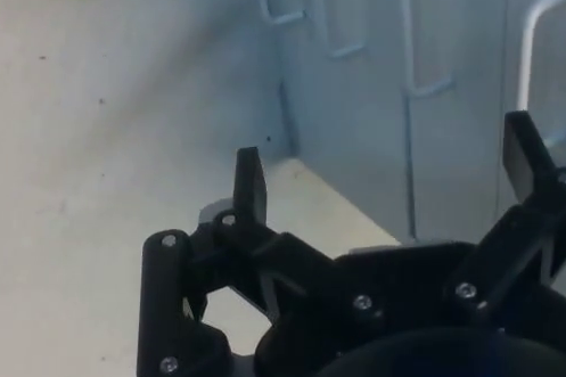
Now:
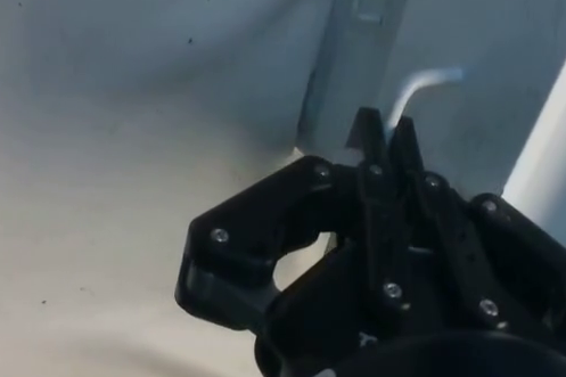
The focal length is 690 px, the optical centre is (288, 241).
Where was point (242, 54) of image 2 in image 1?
[168, 95]
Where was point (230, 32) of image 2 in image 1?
[144, 78]
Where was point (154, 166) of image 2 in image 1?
[123, 228]
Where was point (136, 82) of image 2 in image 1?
[64, 157]
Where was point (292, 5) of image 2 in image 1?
[202, 29]
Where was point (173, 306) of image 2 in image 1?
hidden
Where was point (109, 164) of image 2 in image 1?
[74, 239]
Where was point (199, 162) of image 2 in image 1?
[171, 211]
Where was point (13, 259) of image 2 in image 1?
[17, 348]
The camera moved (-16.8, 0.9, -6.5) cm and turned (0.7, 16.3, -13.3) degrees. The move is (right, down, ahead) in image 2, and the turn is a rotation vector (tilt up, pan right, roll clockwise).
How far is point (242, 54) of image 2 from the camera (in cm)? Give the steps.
In image 1: (168, 95)
Lens distortion: small
Without the rotation = (168, 95) rotated by (-0.7, -16.3, 13.3) degrees = (-7, 41)
Parallax in x = -7 - 242 = -249 px
Pixels from centre = -7 - 288 = -295 px
Depth = (focal length · move right - pixels from centre · move ahead) / parallax = (690 · (-16.8) - (-295) · (-6.5)) / (-249) = (-11592 - 1917.5) / (-249) = -13509.5 / (-249) = 54.3 cm
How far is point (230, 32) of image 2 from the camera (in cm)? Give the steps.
In image 1: (144, 78)
Lens distortion: small
Without the rotation = (144, 78) rotated by (-0.7, -16.3, 13.3) degrees = (-30, 15)
Parallax in x = -30 - 230 = -260 px
Pixels from centre = -30 - 288 = -318 px
Depth = (focal length · move right - pixels from centre · move ahead) / parallax = (690 · (-16.8) - (-318) · (-6.5)) / (-260) = (-11592 - 2067) / (-260) = -13659 / (-260) = 52.5 cm
